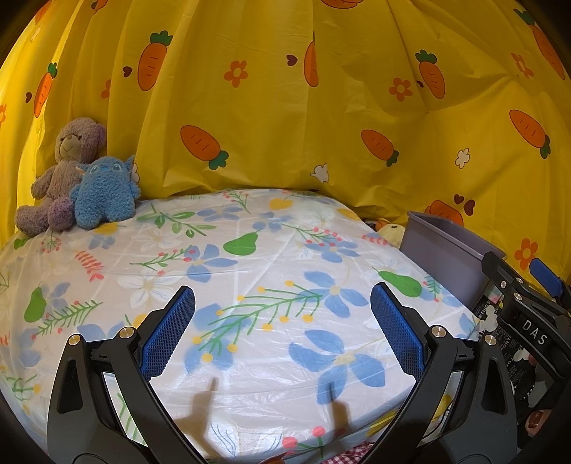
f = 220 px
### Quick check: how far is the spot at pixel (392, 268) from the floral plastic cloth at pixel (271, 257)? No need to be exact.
0.22m.

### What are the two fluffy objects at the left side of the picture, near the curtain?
Stuffed toys

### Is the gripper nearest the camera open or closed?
Open

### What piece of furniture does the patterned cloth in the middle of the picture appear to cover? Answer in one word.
Table

